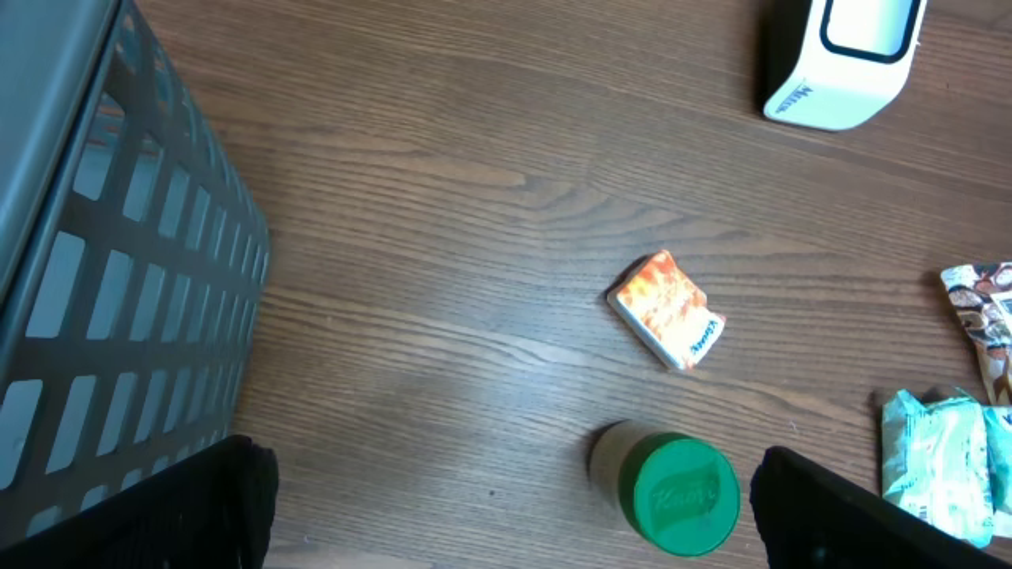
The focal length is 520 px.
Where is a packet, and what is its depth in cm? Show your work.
Location: (658, 301)
Edges: (634, 272), (705, 353)
Size in the image = √((705 - 634)² + (353 - 272)²) = 108 px
True size ≈ 7.6 cm
Depth = focal length · true size / size in the image = 520 · 7.6 / 108 = 36.6 cm
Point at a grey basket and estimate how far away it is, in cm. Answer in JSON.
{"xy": [135, 245], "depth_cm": 15.8}
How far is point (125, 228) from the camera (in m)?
0.151
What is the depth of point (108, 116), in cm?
13.4
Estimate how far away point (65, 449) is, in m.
0.137
